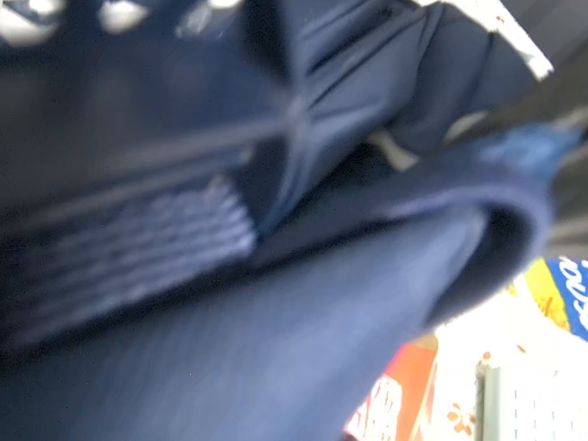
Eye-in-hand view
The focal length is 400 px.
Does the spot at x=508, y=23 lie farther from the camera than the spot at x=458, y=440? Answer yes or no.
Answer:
Yes.
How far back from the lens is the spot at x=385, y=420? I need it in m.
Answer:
0.221 m.
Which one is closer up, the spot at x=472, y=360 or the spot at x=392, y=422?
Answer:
The spot at x=392, y=422.
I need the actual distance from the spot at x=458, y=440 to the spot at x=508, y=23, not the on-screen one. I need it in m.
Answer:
0.472 m.
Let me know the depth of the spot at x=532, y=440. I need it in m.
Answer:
0.250 m.
